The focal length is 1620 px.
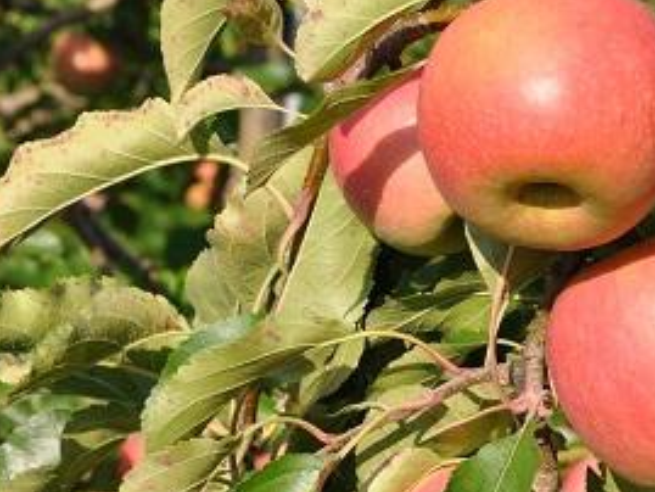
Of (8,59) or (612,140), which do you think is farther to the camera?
(8,59)

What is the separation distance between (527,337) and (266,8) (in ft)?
0.88

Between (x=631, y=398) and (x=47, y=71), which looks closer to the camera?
(x=631, y=398)

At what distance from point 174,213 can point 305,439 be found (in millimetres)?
2165

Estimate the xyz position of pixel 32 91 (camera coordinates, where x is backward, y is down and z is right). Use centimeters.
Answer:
(-339, -32, -62)

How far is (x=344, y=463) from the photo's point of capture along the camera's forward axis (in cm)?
108

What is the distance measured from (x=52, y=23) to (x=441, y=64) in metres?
2.08

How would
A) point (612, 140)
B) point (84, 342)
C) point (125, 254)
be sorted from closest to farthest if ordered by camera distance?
point (612, 140) → point (84, 342) → point (125, 254)

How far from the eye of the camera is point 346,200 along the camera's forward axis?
41.8 inches

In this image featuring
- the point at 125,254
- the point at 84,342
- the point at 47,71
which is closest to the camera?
the point at 84,342

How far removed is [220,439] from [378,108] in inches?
9.1

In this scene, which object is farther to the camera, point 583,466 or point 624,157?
point 583,466

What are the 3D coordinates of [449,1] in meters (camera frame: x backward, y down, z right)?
(-1.08, -0.16, 0.08)

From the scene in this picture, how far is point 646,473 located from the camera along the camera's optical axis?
90cm

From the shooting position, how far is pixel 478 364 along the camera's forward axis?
1.14 meters

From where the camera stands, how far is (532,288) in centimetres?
108

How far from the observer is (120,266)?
2791mm

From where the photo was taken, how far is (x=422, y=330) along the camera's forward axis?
1048 mm

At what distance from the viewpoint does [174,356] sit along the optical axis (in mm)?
946

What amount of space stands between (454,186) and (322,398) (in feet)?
0.85

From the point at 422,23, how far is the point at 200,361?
0.26m

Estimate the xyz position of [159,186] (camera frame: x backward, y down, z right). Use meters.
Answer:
(-3.09, -0.11, -0.32)

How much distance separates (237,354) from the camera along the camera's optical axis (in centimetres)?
89
